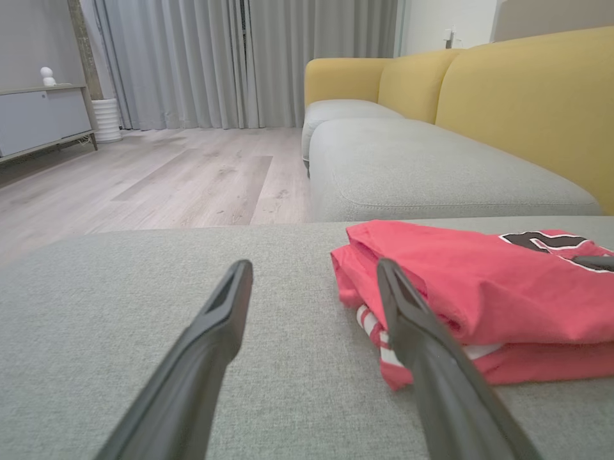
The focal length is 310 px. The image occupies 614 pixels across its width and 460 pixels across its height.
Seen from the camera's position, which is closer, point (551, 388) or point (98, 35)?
point (551, 388)

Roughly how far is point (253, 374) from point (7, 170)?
2.71 meters

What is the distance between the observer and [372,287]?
0.20 meters

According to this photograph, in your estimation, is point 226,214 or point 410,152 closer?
point 410,152

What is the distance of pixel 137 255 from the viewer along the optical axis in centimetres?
33.5

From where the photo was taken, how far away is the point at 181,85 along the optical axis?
3374 millimetres

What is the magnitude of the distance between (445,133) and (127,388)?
46.63 inches

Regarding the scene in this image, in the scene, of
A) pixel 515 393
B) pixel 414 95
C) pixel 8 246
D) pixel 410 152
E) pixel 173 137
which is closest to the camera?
pixel 515 393

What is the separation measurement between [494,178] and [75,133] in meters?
2.75

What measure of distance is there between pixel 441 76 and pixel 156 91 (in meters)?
3.04

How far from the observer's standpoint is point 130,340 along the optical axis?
0.21 m

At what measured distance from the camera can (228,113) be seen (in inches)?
137.41

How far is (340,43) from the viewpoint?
3233 mm

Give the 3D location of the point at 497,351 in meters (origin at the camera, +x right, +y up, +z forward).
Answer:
(0.112, -0.071, 0.176)

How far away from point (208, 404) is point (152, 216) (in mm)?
1429

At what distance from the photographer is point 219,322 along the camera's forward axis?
0.08m

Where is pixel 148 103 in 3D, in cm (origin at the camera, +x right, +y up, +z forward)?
(-171.4, 137.7, 342.7)

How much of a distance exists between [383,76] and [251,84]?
5.117ft

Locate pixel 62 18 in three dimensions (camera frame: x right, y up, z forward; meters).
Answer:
(-2.056, 1.787, 2.602)

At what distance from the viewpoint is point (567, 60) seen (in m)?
0.75

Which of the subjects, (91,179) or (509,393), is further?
(91,179)

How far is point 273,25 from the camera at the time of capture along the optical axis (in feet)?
10.38

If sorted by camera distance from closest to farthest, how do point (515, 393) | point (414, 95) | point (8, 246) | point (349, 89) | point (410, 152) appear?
1. point (515, 393)
2. point (410, 152)
3. point (8, 246)
4. point (414, 95)
5. point (349, 89)
